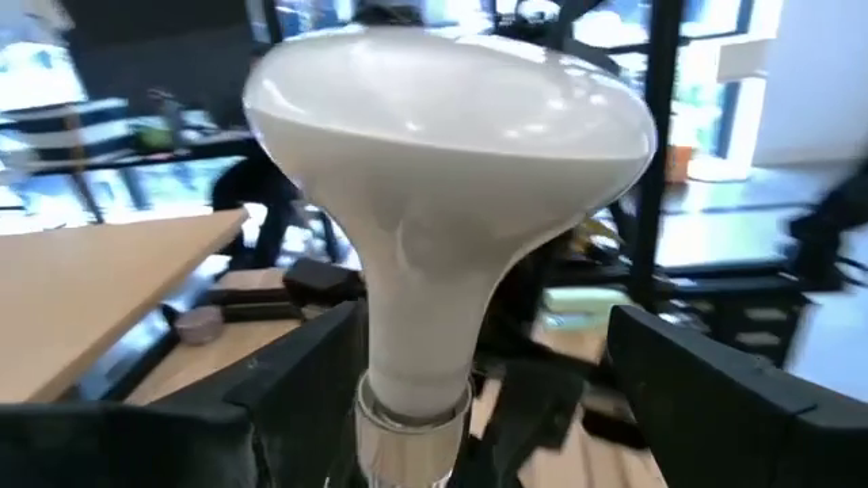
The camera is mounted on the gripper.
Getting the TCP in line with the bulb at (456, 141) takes 6 millimeters left and 45 millimeters up.
